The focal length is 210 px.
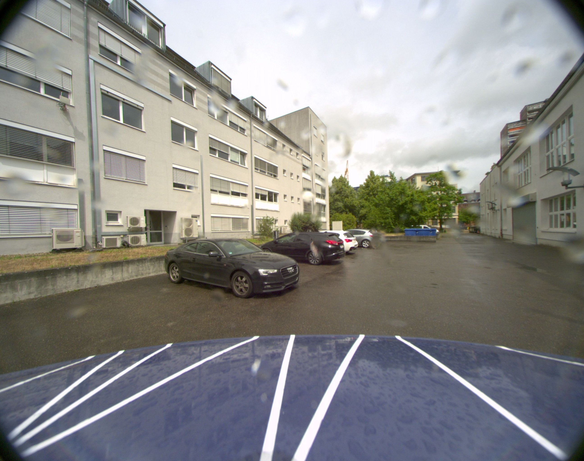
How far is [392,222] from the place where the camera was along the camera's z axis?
91.1 feet

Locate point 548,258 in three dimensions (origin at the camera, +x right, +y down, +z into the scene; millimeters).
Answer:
(11735, 1161, 9404)

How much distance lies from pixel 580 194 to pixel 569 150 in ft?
10.7

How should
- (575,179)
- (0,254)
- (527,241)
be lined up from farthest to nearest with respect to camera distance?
(527,241) > (575,179) > (0,254)

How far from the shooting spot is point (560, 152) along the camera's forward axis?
11875mm

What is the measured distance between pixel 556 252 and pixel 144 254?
20.8 meters

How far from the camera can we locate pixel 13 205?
796cm

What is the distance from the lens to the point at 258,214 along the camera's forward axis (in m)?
20.6

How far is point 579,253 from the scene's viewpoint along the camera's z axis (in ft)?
32.9

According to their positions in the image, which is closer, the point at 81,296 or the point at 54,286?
the point at 54,286

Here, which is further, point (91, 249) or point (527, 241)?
point (527, 241)

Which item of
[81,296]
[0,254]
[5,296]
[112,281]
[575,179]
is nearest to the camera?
[5,296]

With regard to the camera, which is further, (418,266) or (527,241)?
(527,241)

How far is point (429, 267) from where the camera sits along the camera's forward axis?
845 centimetres

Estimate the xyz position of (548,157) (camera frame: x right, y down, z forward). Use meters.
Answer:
(17.05, -5.00, 13.72)

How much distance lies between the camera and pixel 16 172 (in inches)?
319

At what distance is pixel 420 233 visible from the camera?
22.4m

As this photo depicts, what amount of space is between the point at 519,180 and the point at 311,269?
2348 cm

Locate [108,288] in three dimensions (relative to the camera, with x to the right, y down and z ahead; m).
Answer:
(-5.50, 1.66, 6.10)

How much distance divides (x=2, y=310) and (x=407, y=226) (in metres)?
32.3

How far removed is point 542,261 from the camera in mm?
8685

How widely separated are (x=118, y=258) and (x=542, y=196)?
24417mm

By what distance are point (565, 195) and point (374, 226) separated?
17905 mm
